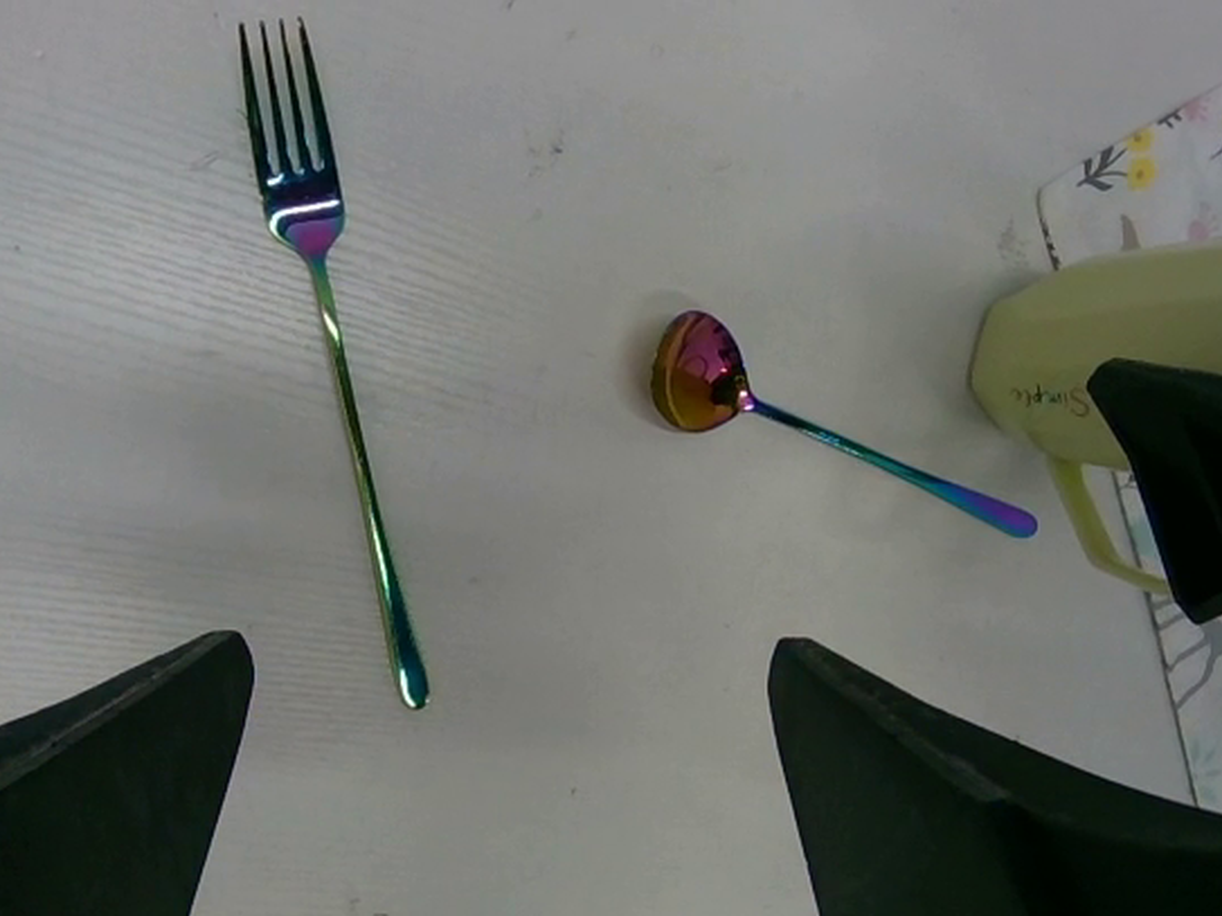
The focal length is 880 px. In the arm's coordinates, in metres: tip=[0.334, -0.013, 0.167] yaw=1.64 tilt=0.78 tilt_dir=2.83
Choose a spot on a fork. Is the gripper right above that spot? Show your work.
Fork: at (304, 205)
Where the gripper would land: (368, 530)
Offset right in the image ~ -0.017 m
Offset up in the image ~ 0.098 m
Image right, in the arm's axes = (cos(yaw), sin(yaw)) = (cos(1.64), sin(1.64)) = (-0.069, 0.998)
Image up, in the arm's axes = (-sin(yaw), cos(yaw)) = (-0.998, -0.069)
Move = offset right * image right + offset up * image up = -0.017 * (-0.069, 0.998) + 0.098 * (-0.998, -0.069) = (-0.097, -0.024) m
Goal = tip + move = (0.334, -0.013) + (-0.097, -0.024) = (0.237, -0.037) m
Length of the move = sqrt((-0.097)**2 + (-0.024)**2) = 0.100 m
Lined up (within 0.02 m)? 0.100 >= 0.02, so no
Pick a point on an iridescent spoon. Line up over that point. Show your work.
Iridescent spoon: at (698, 374)
Where the gripper would land: (368, 530)
Offset right in the image ~ 0.105 m
Offset up in the image ~ 0.051 m
Image right, in the arm's axes = (cos(yaw), sin(yaw)) = (cos(1.64), sin(1.64)) = (-0.069, 0.998)
Image up, in the arm's axes = (-sin(yaw), cos(yaw)) = (-0.998, -0.069)
Move = offset right * image right + offset up * image up = 0.105 * (-0.069, 0.998) + 0.051 * (-0.998, -0.069) = (-0.058, 0.101) m
Goal = tip + move = (0.334, -0.013) + (-0.058, 0.101) = (0.276, 0.088) m
Length of the move = sqrt((-0.058)**2 + 0.101**2) = 0.116 m
Lined up already (within 0.02 m)? 0.116 >= 0.02, so no
